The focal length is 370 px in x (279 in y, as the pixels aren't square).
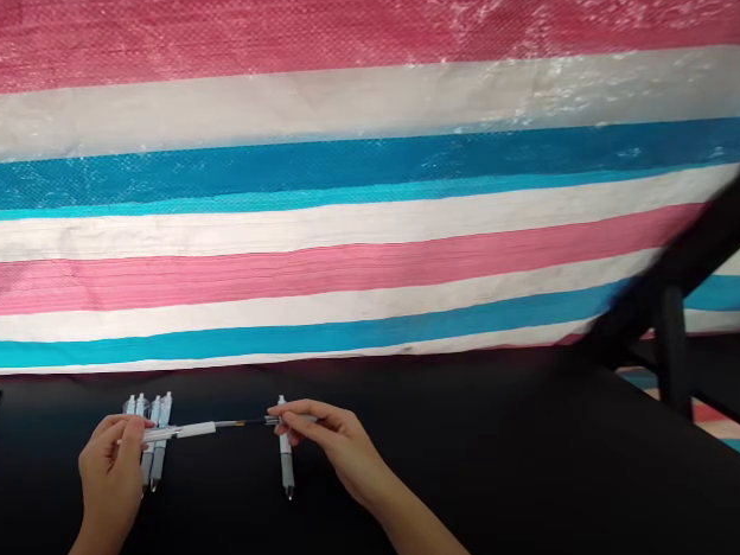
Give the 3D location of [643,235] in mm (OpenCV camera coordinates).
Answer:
(276, -61, 583)

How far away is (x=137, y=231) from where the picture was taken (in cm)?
28.8

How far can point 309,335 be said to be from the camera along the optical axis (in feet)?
1.521

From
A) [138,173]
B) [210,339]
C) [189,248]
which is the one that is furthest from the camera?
[210,339]

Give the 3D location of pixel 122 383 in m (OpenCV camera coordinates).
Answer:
(-0.321, 0.199, 0.435)

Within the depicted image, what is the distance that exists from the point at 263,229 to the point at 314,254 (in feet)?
0.215

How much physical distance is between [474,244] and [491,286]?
0.095 metres

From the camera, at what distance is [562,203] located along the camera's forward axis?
0.463 m

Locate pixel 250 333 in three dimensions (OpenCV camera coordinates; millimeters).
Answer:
(-129, 86, 422)

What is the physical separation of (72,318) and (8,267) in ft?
0.304

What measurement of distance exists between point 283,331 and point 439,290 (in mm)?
180

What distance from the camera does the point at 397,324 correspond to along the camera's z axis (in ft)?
1.664

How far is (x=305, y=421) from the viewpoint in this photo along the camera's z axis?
1.143 feet

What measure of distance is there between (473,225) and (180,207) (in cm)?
27.8

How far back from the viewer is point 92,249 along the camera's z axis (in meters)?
0.284

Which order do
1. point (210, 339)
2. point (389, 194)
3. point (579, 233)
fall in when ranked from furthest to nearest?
point (579, 233), point (210, 339), point (389, 194)

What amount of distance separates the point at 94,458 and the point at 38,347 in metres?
0.189

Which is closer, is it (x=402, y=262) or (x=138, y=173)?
(x=138, y=173)

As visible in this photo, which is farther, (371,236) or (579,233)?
(579,233)

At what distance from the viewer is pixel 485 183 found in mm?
389

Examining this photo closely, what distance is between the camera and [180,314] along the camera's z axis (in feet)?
1.160

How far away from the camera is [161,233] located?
297 mm

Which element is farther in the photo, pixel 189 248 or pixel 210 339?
pixel 210 339
